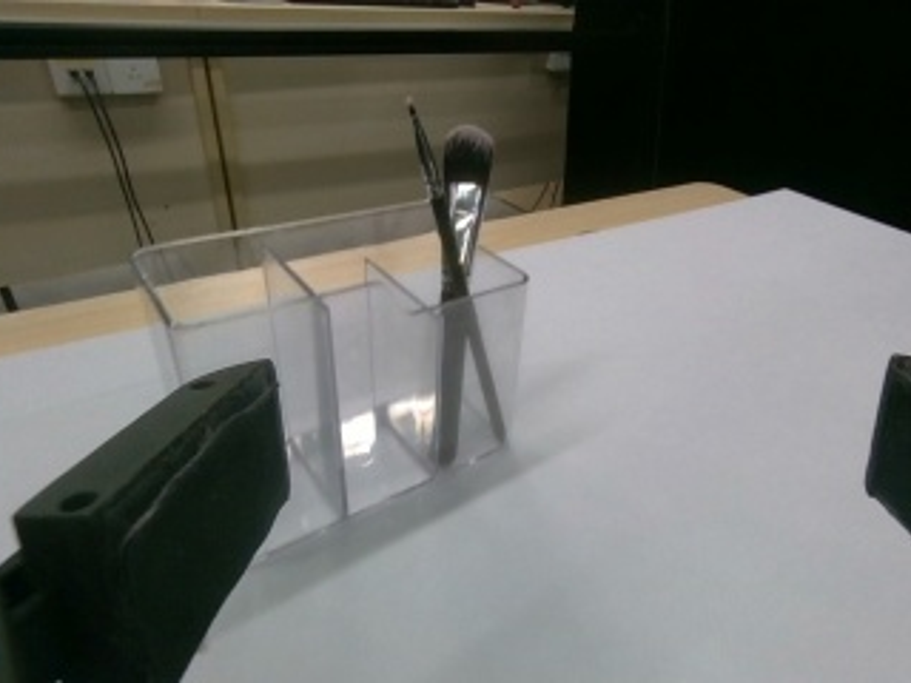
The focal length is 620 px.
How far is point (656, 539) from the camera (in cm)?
24.7
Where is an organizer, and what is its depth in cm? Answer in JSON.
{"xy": [388, 348], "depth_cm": 21.2}
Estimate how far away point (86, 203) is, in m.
1.194
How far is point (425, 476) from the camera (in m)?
0.258
